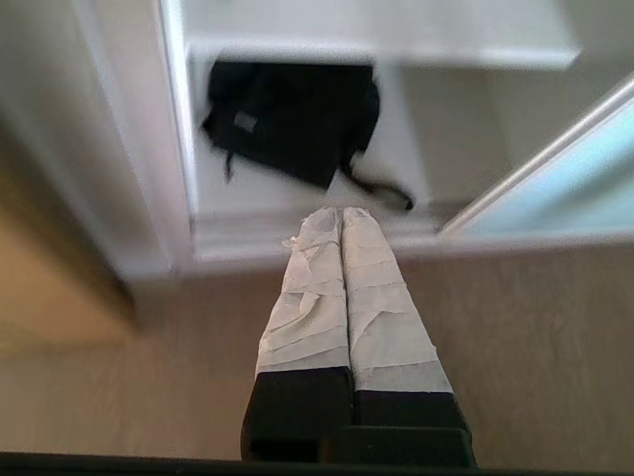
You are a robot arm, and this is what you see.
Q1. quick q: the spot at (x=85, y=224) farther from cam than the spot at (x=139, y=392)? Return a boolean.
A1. False

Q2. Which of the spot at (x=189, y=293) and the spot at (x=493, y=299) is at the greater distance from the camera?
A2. spot at (x=493, y=299)

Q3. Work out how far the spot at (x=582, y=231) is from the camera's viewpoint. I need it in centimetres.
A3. 105.0

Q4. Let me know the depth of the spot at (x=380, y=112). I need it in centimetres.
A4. 105.6

